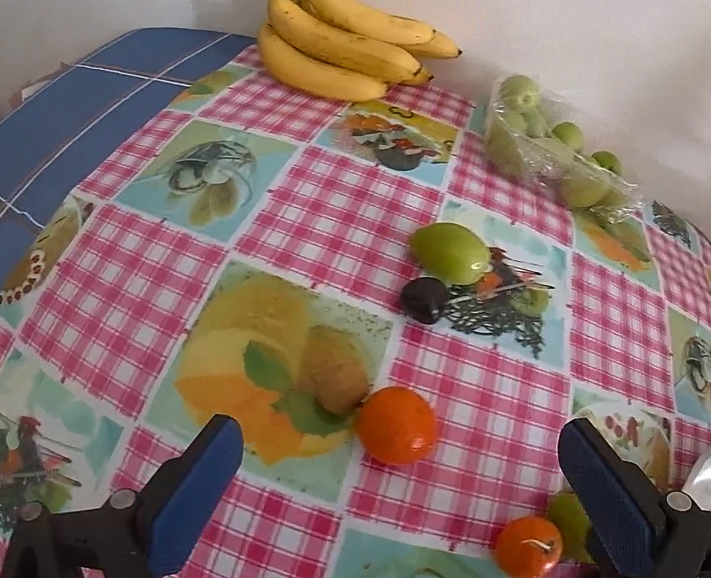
Prompt: the depth at the green fruit near 450,252, in m? Digits only.
Response: 0.237

Prompt: I want the depth gap: how far behind the brown kiwi near 337,376 is the dark plum near 423,298, in m? Digits only.
Response: 0.034

Prompt: Work out whether the orange near 397,425 or the point at 609,214 is the more distant one.
Response: point at 609,214

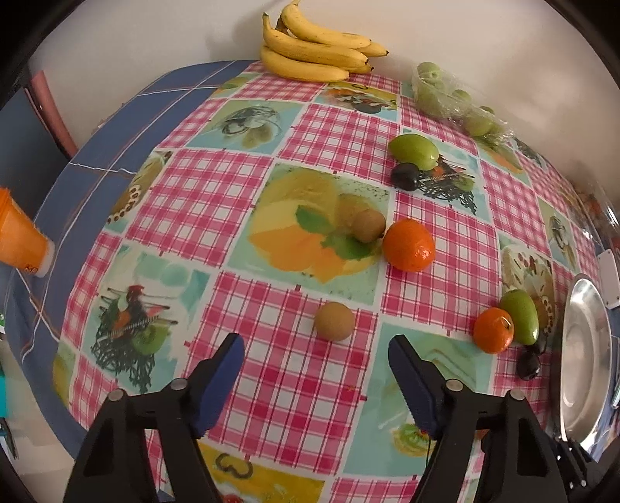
Prompt: the depth at the small brown fruit near 334,321, in m? Digits only.
Response: 0.145

Prompt: I want the depth gap: how far behind the point at 304,461 is the point at 137,227, in m? Digits only.
Response: 0.061

Prompt: Work out whether the point at 368,460 or the point at 423,302 is the more distant one.
Response: point at 423,302

